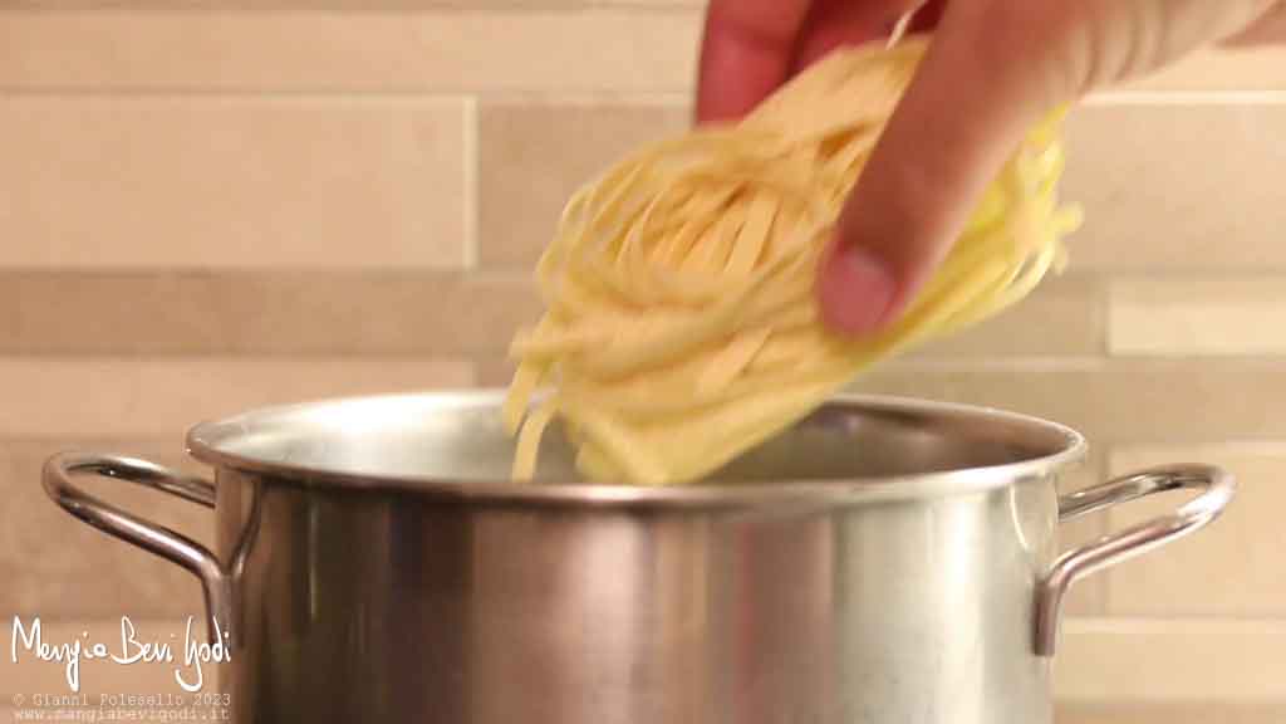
Input: What is the distance between the camera and the pot rim?
Output: 0.501 metres
Input: Find the real distance, not the image one, between the fresh egg pasta located at (744,275) and the riveted pot handle located at (1130,536).
Output: 0.119 metres
Input: Camera distance of the fresh egg pasta?
Output: 0.560 metres
Input: Report the depth value at the riveted pot handle located at (1130,536).
Output: 0.569 metres
Input: Along the optical axis, what's the offset from pixel (879,616) to pixel (520,147)?
Output: 0.213 metres
